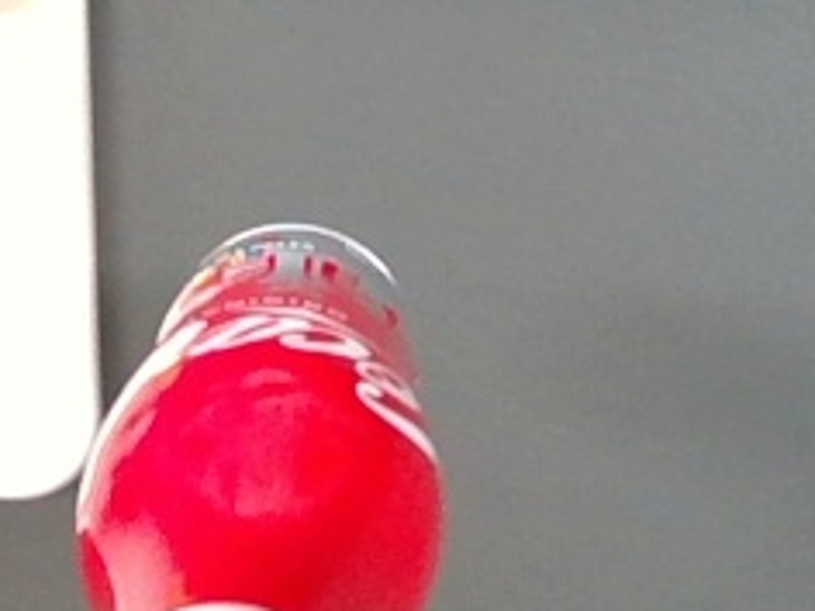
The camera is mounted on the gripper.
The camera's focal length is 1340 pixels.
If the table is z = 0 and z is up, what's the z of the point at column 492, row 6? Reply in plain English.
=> It's 0.0 cm up.
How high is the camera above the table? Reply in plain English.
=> The camera is at 49.6 cm.
